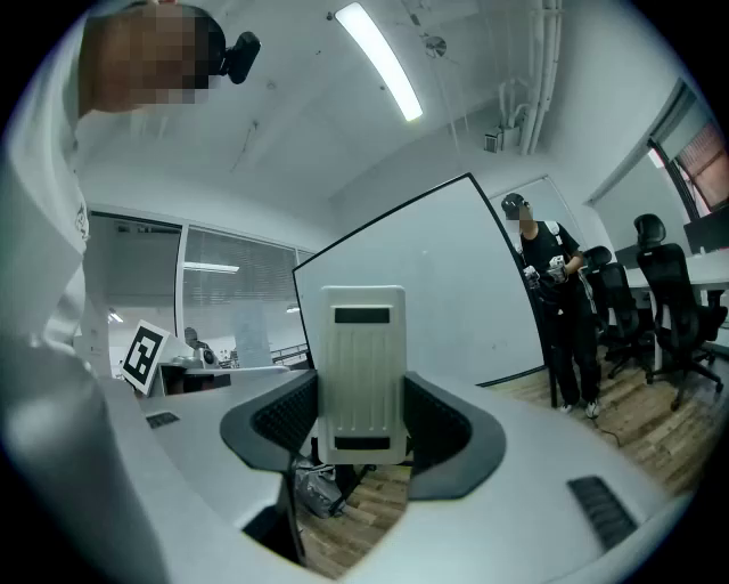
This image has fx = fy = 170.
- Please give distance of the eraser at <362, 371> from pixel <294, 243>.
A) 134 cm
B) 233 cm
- B
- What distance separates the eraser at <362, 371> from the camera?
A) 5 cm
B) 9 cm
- B
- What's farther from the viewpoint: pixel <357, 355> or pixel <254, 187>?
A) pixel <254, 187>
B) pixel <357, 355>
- A
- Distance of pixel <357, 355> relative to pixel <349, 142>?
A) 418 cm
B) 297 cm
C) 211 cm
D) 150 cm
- B
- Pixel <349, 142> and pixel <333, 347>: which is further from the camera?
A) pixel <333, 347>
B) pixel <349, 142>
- B
